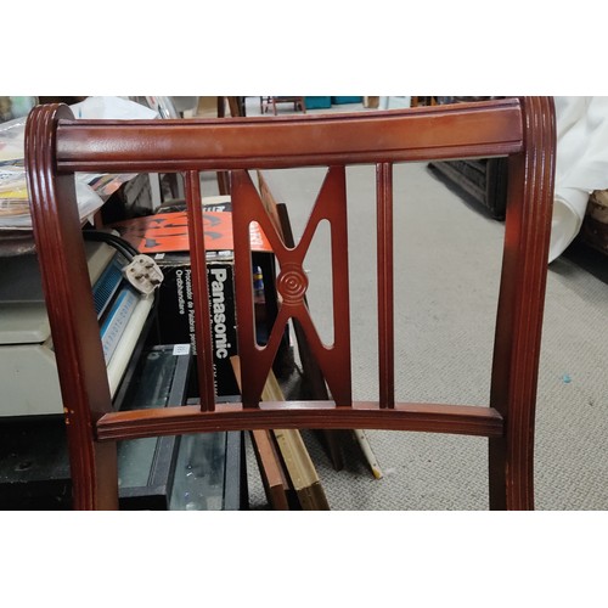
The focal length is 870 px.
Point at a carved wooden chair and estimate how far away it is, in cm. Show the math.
Position in the image: (274, 152)
Edge pixels: (44, 272), (544, 272)
Size in the image = 544 − 44 = 500 px
Real size ≈ 43.7 cm
Depth = focal length × real size / size in the image = 870 × 43.7 / 500 = 76.0 cm
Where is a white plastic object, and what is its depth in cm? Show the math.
Position in the image: (144, 274)
Edge pixels: (130, 262), (157, 286)
Size in the image = √((157 − 130)² + (286 − 262)²) = 36 px
Real size ≈ 5.3 cm
Depth = focal length × real size / size in the image = 870 × 5.3 / 36 = 128.1 cm
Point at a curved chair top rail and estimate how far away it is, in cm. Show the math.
Position in the image: (290, 139)
Edge pixels: (56, 153), (519, 128)
Size in the image = √((519 − 56)² + (153 − 128)²) = 464 px
Real size ≈ 39.4 cm
Depth = focal length × real size / size in the image = 870 × 39.4 / 464 = 73.9 cm
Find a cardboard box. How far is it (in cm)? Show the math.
Position in the image: (219, 280)
Edge pixels: (173, 212), (236, 392)
Size in the image = √((236 − 173)² + (392 − 212)²) = 191 px
Real size ≈ 33.7 cm
Depth = focal length × real size / size in the image = 870 × 33.7 / 191 = 153.5 cm
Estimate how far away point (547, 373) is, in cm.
180.6
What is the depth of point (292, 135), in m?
0.744
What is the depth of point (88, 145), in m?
0.740
